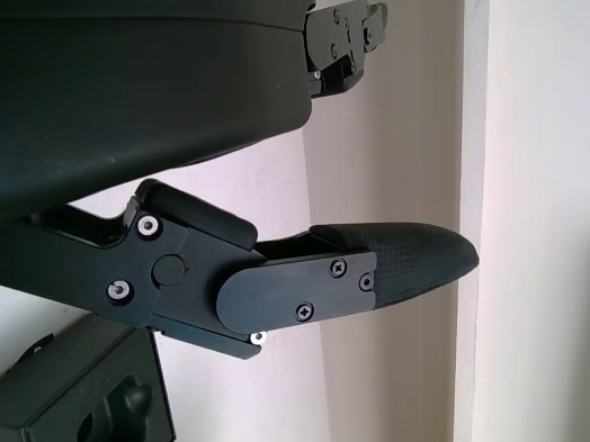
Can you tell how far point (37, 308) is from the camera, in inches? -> Approximately 7.1in.
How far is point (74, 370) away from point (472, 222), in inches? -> 17.4in or so.
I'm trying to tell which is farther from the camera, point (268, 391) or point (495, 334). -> That's point (495, 334).
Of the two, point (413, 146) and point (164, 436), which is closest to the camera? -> point (164, 436)
